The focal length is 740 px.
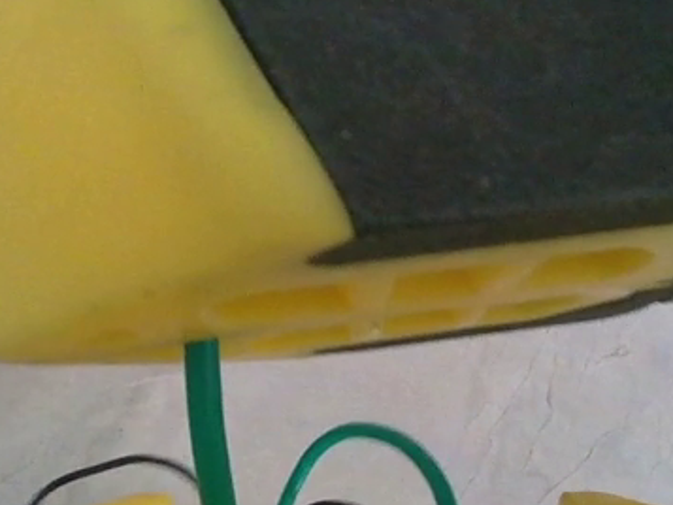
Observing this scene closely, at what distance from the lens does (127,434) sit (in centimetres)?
23.4

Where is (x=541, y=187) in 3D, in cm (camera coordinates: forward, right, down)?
(3.9, 1.1, -0.3)

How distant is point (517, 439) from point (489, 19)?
260 millimetres

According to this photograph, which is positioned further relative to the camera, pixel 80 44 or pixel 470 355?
pixel 470 355

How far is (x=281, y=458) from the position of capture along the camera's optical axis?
246 millimetres

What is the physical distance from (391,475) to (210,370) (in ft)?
0.68

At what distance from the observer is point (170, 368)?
251mm

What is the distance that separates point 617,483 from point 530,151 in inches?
10.97

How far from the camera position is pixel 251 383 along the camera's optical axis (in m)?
0.26

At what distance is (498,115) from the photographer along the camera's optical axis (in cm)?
4.0

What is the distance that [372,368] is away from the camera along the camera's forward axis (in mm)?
278

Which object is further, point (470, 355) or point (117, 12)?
point (470, 355)

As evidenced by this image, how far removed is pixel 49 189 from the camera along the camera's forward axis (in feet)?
0.16

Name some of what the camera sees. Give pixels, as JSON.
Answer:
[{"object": "green cable", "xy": [206, 458]}]

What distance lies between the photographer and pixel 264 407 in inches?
10.03

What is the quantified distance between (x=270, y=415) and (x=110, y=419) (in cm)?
5.2

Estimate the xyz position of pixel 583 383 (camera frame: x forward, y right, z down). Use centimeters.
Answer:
(30.7, 10.4, 5.5)

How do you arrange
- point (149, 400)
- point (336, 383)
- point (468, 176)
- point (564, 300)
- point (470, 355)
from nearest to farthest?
point (468, 176) < point (564, 300) < point (149, 400) < point (336, 383) < point (470, 355)
